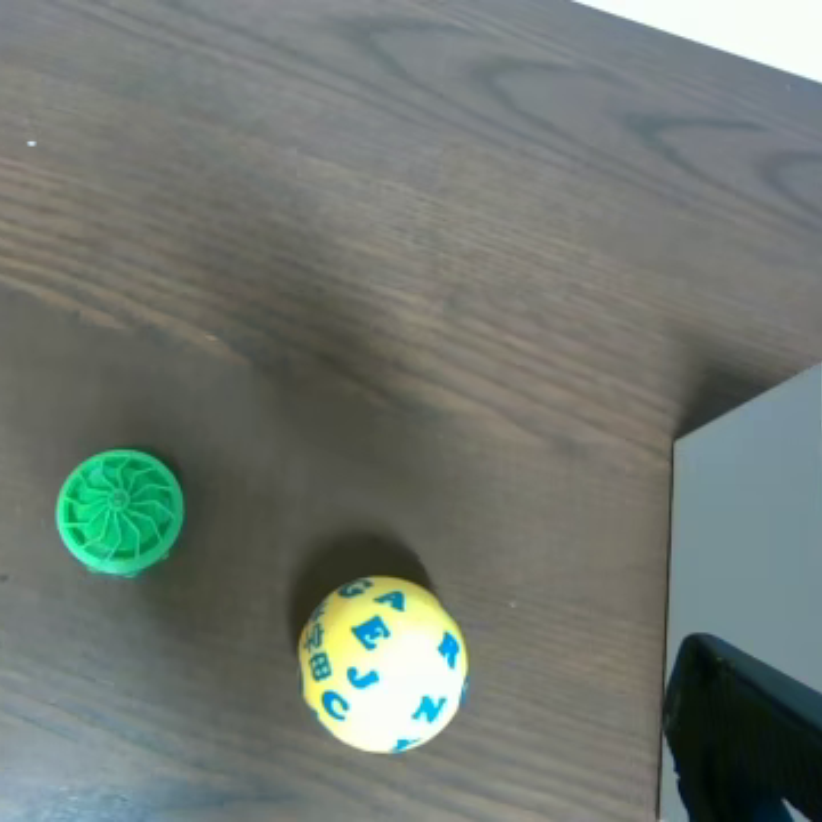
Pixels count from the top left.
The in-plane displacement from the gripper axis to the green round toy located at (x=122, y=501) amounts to 7 cm left and 10 cm down.
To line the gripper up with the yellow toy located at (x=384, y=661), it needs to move 3 cm right.
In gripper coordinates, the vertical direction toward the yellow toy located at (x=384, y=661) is down.
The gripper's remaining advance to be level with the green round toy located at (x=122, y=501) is 19 cm.
